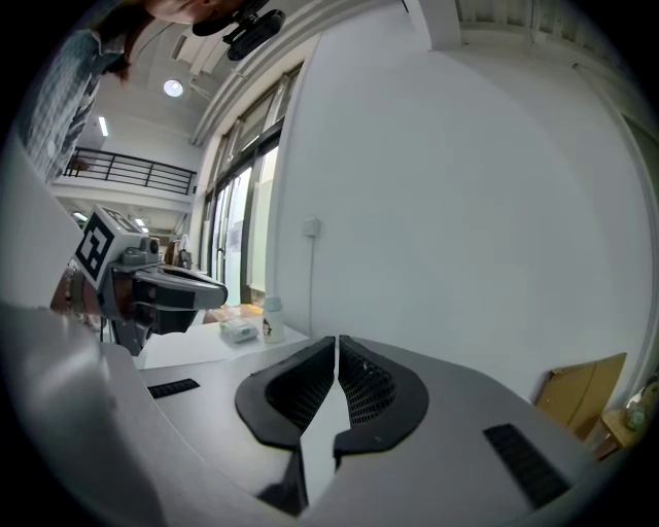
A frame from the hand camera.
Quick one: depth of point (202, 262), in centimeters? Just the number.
287.7
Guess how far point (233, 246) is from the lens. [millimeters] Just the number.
1940
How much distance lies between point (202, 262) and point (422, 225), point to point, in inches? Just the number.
159.2
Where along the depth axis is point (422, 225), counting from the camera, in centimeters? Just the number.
49.4
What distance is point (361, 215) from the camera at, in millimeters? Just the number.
621
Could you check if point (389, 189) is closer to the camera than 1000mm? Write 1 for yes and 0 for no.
1
